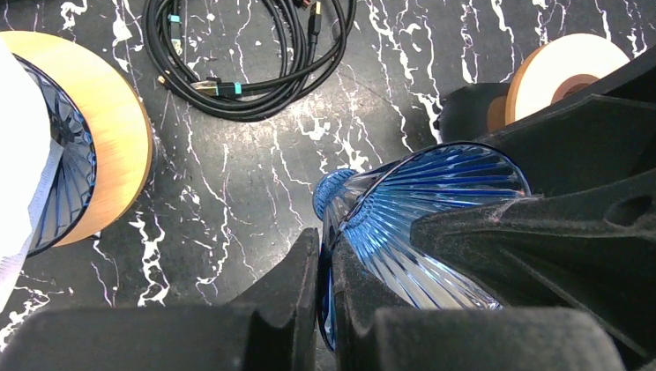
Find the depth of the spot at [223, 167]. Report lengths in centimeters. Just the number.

37.3

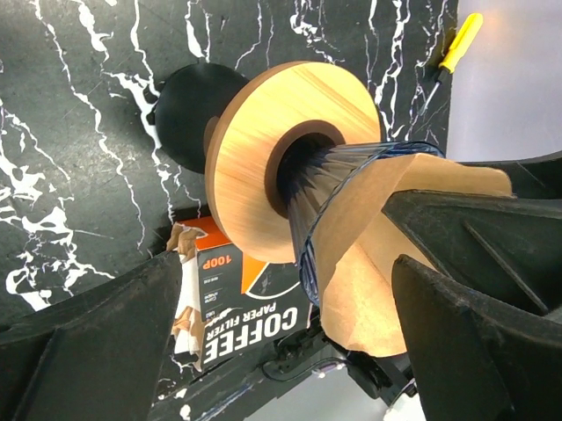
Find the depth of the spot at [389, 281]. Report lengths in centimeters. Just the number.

16.0

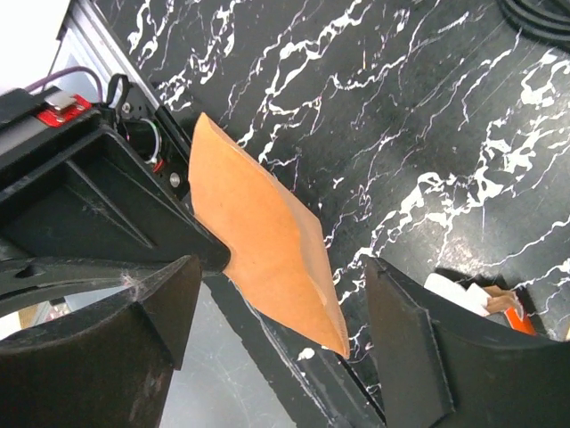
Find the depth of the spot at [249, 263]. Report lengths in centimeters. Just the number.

18.4

